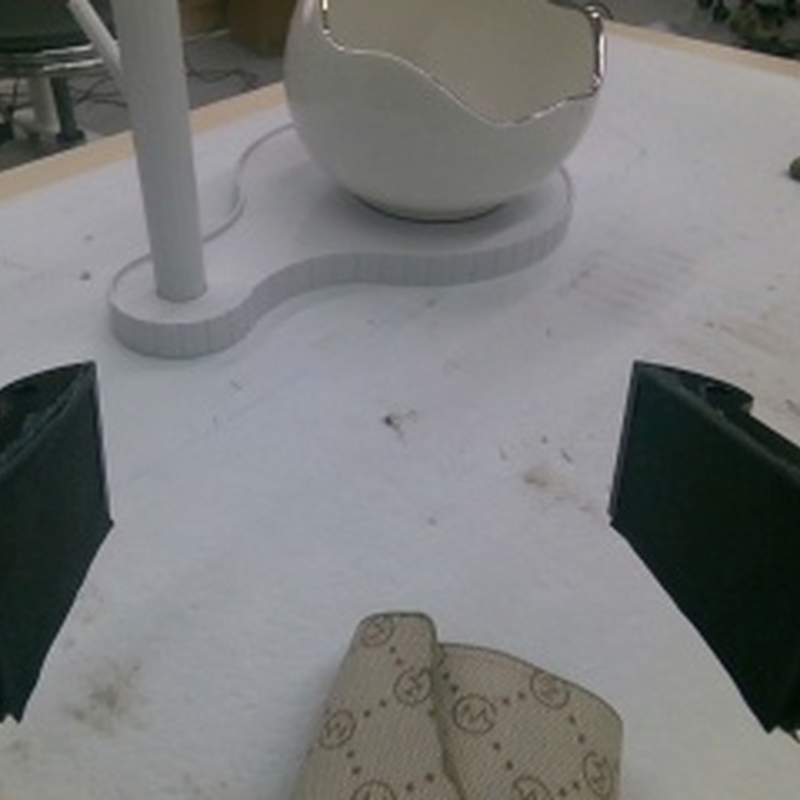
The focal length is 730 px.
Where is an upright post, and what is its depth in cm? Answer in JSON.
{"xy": [158, 158], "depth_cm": 24.7}
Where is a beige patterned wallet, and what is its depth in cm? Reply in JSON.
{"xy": [465, 718], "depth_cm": 14.6}
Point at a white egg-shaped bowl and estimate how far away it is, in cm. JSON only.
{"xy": [441, 101], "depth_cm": 26.4}
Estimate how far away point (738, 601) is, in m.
0.081
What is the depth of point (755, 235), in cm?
35.1
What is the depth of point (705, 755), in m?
0.166
